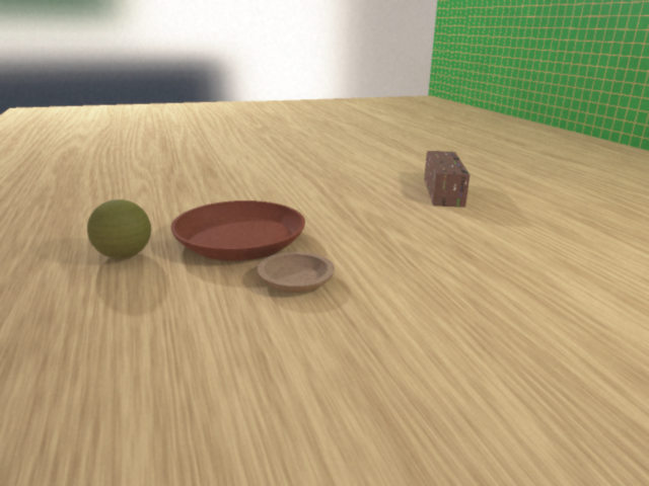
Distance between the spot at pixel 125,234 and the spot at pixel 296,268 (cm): 12
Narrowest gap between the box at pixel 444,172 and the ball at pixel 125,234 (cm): 26
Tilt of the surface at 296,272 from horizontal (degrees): 0
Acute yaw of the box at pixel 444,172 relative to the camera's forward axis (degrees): 5
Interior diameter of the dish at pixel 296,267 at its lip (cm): 4
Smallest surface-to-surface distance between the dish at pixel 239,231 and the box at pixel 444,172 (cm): 14
